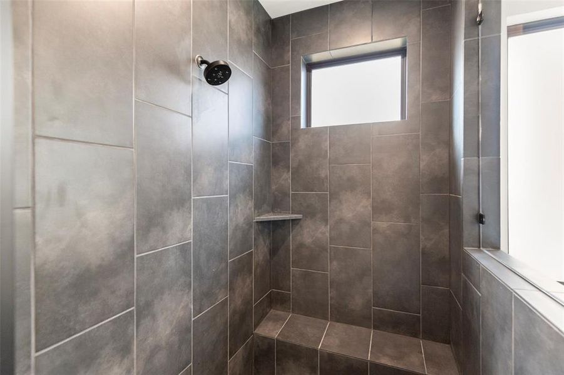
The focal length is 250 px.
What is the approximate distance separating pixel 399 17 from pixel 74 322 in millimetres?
2280

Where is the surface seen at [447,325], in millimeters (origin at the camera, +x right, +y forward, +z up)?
(1066, 1580, -887)

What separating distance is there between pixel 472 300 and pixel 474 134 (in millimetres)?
805

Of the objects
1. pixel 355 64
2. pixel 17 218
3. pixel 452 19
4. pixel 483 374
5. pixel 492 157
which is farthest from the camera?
pixel 355 64

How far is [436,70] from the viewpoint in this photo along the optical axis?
158 centimetres

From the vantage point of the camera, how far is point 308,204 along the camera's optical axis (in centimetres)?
189

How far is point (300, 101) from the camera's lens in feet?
6.27

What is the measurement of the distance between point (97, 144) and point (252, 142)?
102cm

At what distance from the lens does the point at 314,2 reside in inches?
70.1

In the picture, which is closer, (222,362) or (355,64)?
(222,362)

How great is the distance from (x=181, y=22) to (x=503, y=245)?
183 cm

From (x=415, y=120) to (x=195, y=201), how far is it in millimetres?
1464

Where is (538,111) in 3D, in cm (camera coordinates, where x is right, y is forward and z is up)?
(94, 90, 28)

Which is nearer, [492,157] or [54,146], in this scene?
[54,146]

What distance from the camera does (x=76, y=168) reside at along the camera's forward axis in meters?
0.73

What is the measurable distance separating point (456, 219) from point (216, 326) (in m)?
1.47

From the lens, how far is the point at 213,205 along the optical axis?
1.32 metres

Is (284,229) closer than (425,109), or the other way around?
(425,109)

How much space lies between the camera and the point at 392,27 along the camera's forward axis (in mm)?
1674

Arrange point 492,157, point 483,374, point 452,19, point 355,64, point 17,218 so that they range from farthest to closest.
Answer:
point 355,64
point 452,19
point 492,157
point 483,374
point 17,218

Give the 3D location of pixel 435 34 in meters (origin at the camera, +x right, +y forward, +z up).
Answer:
(0.99, 1.58, 0.98)

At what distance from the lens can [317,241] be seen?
1865 millimetres

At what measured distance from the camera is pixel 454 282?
4.78ft
